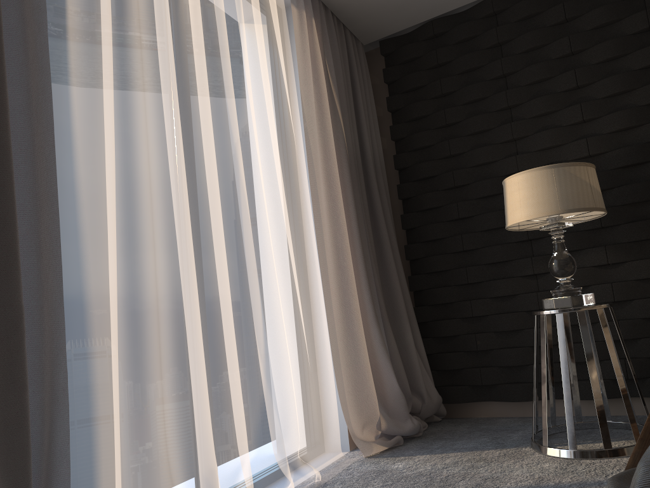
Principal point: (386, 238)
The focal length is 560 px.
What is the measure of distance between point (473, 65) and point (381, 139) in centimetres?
79

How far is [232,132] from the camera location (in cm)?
218

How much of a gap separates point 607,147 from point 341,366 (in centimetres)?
182

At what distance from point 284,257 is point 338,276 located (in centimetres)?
46

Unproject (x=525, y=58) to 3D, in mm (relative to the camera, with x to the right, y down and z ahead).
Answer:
(816, -1054, 3278)

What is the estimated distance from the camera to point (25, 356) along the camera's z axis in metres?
1.11

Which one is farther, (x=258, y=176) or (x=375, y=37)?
(x=375, y=37)

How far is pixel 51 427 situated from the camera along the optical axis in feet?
4.02

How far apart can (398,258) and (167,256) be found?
1.88 meters

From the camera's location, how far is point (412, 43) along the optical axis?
11.9ft

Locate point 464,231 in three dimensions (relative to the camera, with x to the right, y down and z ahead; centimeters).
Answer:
(48, -4, 342)

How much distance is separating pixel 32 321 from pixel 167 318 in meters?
0.56

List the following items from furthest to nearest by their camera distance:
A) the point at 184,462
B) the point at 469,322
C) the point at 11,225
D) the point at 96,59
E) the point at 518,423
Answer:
the point at 469,322 → the point at 518,423 → the point at 184,462 → the point at 96,59 → the point at 11,225

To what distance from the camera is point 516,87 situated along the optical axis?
3.30 meters

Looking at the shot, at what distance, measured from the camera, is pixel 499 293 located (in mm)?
3241

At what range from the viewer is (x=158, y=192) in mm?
1799

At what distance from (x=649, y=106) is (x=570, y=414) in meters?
1.66

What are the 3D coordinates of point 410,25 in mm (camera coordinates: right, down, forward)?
(157, -1383, 3623)

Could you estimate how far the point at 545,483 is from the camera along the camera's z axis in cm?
202

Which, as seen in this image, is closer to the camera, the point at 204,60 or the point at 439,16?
the point at 204,60

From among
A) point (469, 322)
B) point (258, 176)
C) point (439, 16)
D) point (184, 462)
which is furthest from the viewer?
point (439, 16)

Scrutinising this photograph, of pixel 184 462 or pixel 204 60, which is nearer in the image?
pixel 184 462

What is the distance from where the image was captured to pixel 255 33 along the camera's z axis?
2519mm
